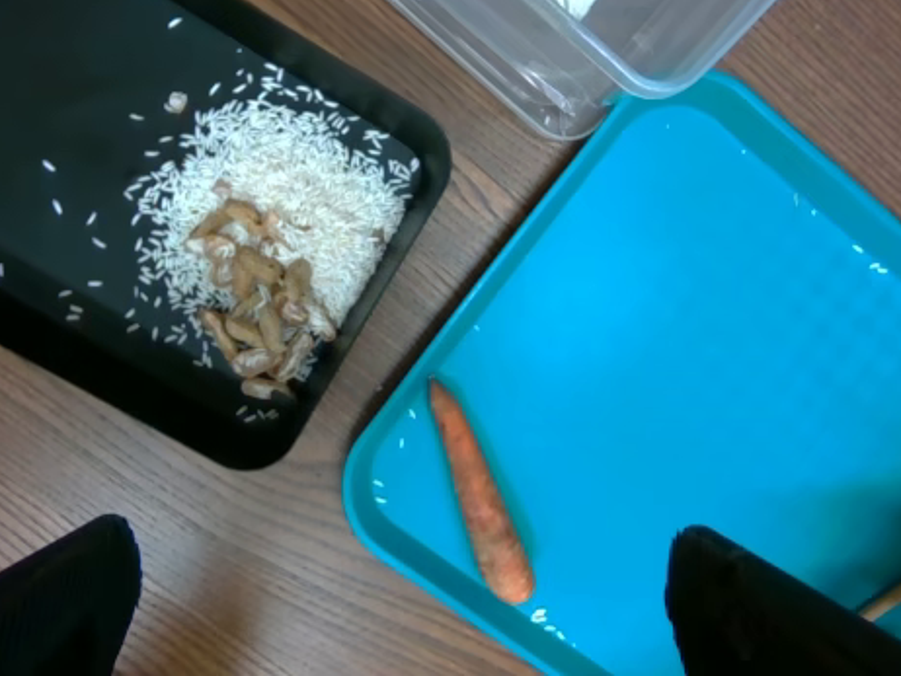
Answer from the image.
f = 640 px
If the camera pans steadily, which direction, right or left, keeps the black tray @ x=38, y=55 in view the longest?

left

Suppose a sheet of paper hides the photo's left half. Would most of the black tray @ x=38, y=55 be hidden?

yes

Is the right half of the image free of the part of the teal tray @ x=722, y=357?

no

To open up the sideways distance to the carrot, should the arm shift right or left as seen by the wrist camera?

left

